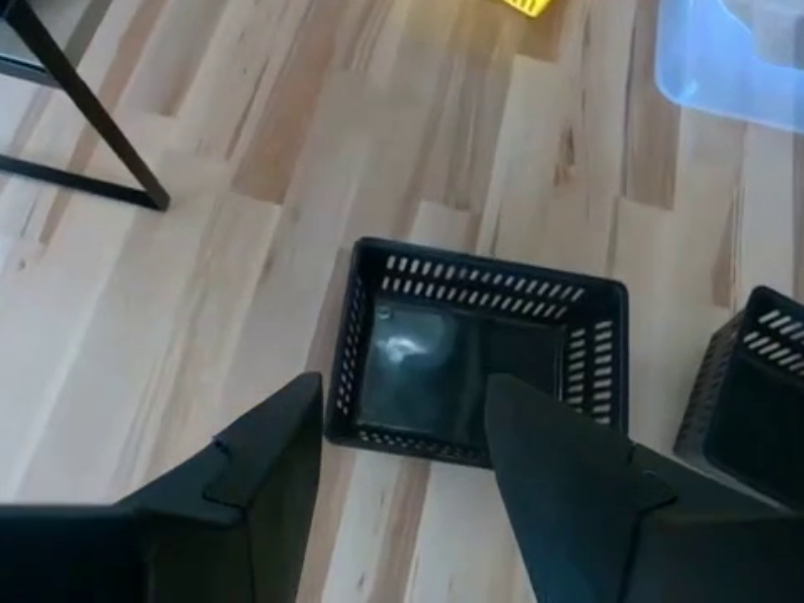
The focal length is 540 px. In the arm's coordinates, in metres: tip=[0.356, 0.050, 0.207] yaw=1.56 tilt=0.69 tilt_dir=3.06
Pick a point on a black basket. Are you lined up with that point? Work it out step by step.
Black basket: at (456, 317)
Where the gripper would land if it went straight down: (362, 464)
Gap right in the image ≈ 0.059 m
Gap up in the image ≈ 0.090 m
Image right, in the arm's axes = (cos(yaw), sin(yaw)) = (cos(1.56), sin(1.56)) = (0.011, 1.000)
Image up, in the arm's axes = (-sin(yaw), cos(yaw)) = (-1.000, 0.011)
Move = gap right × image right + gap up × image up = 0.059 × (0.011, 1.000) + 0.090 × (-1.000, 0.011) = (-0.089, 0.060) m
Goal = tip + move = (0.356, 0.050) + (-0.089, 0.060) = (0.267, 0.110) m
Distance to move = √((-0.089)² + 0.060²) = 0.107 m
Lined up (within 0.02 m)? 0.107 ≥ 0.02, so no
